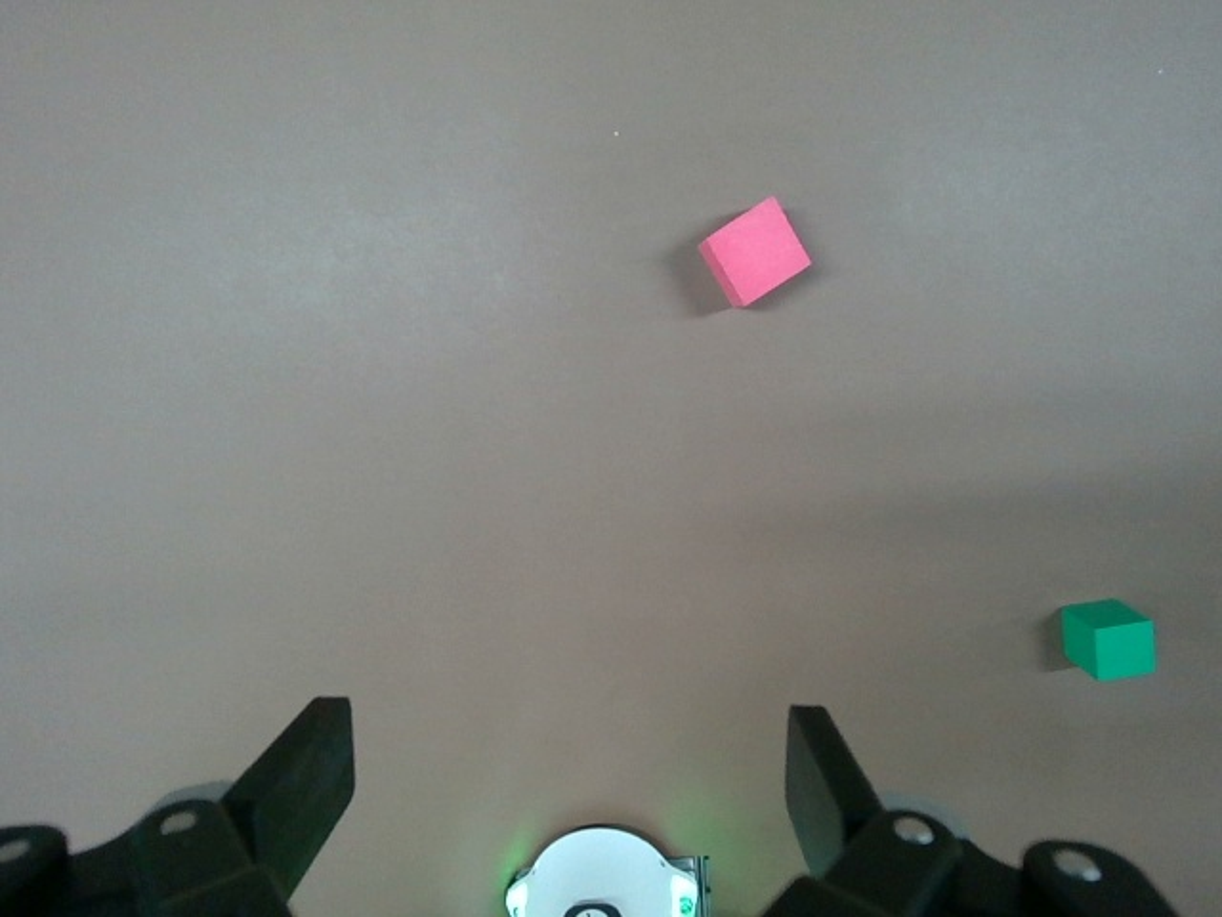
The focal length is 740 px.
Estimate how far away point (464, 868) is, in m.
0.731
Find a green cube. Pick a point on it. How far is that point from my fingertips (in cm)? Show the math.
Where the fingertips would meet: at (570, 746), depth ~ 16.4 cm
Green cube: at (1110, 639), depth ~ 62.6 cm
Ahead = object depth - fingertip depth = 62.6 - 16.4 = 46.2 cm
Right of the fingertips ~ 43.1 cm
Down from the fingertips ~ 8.5 cm
Total distance = sqrt(ahead**2 + right**2 + down**2) = sqrt(46.2**2 + 43.1**2 + 8.5**2) = 63.8 cm
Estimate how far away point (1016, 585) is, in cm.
66.7
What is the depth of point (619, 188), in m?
0.602
